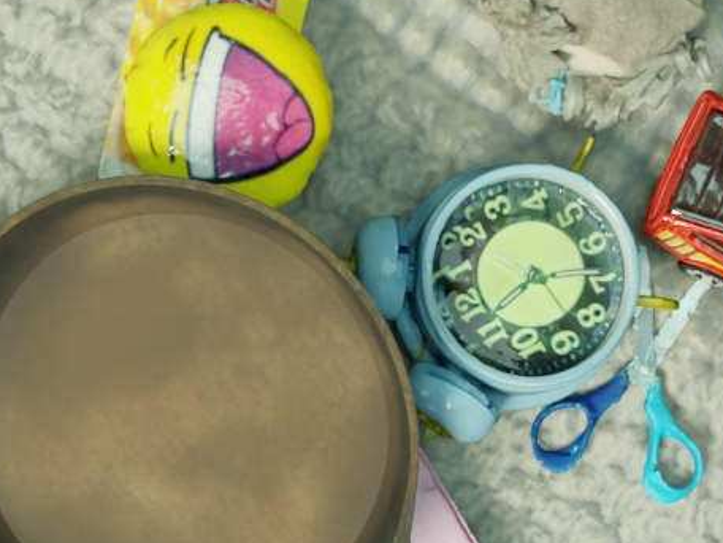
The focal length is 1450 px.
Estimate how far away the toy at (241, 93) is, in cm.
64.3
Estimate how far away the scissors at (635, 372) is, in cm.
71.2
